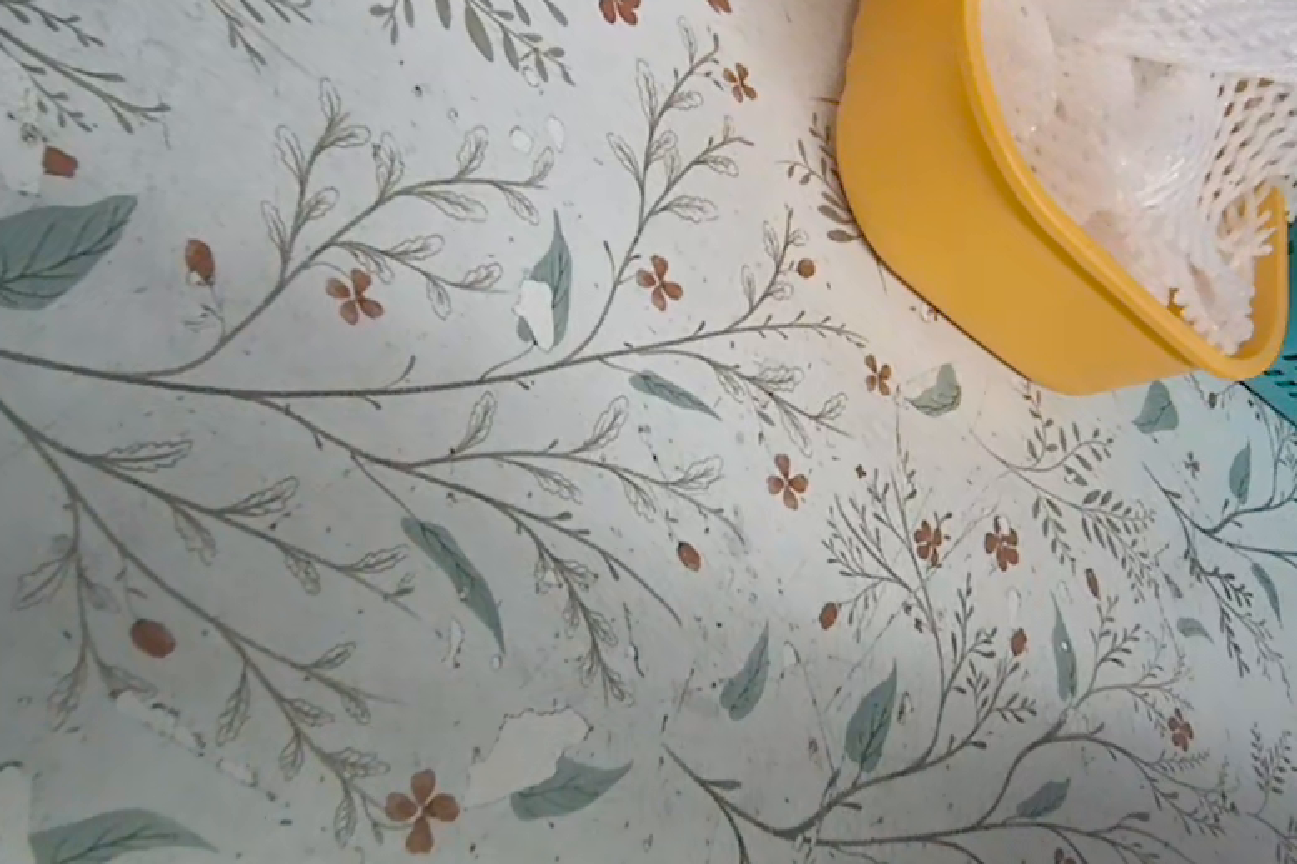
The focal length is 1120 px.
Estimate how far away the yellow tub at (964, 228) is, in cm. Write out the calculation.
True size ≈ 14.0 cm
Edge pixels: (858, 11), (1198, 370)
Size in pixels = sqrt((1198 - 858)^2 + (370 - 11)^2) = 494 px
Distance from the camera = focal length * true size / size in pixels = 1120 * 14.0 / 494 = 31.7 cm
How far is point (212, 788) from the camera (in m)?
0.204
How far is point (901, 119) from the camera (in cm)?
31.4
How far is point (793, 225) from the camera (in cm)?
32.5
